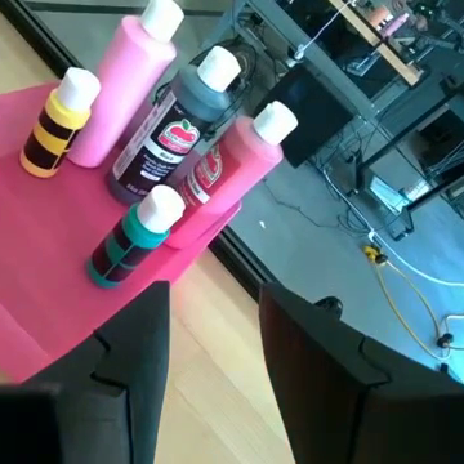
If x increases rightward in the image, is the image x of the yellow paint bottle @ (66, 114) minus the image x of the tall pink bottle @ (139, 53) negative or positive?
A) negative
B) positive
A
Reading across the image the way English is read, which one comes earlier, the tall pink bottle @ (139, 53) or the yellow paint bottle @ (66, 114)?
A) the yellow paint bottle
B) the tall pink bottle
A
